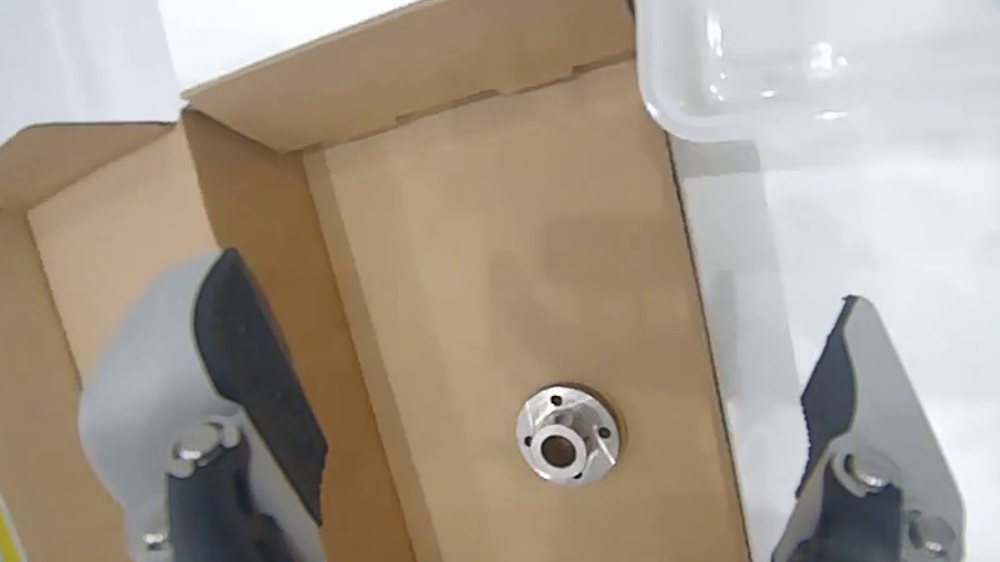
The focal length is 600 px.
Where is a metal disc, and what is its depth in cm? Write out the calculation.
Pixel: (568, 433)
Edges: (568, 386), (568, 484)
Apparent size = 484 - 386 = 98 px
Physical size: about 4.8 cm
Depth = focal length * physical size / apparent size = 600 * 4.8 / 98 = 29.4 cm
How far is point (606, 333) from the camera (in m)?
0.300
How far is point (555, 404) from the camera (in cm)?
30.6
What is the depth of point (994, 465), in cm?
26.2
